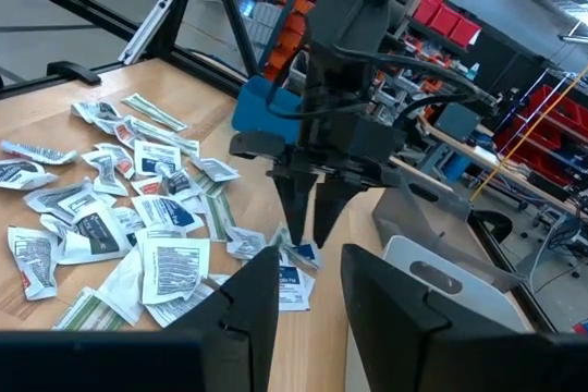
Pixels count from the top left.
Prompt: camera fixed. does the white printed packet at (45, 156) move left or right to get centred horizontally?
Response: right

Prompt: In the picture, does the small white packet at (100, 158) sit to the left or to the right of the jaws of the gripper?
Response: left

